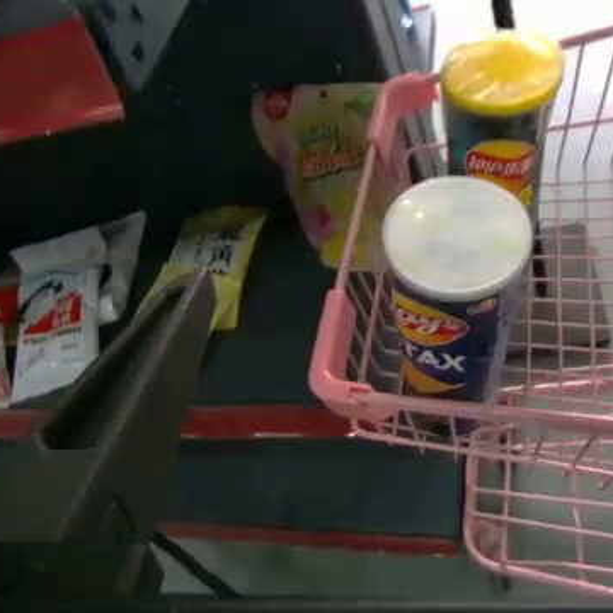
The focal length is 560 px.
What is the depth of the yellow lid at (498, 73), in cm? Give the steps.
Real size ≈ 6.8 cm
Opposite edges: (441, 73), (562, 73)
Apparent size = 562 − 441 = 121 px
Distance = focal length × real size / apparent size = 560 × 6.8 / 121 = 31.5 cm
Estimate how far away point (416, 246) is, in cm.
25.5
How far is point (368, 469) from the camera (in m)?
0.938
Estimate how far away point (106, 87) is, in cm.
24.3
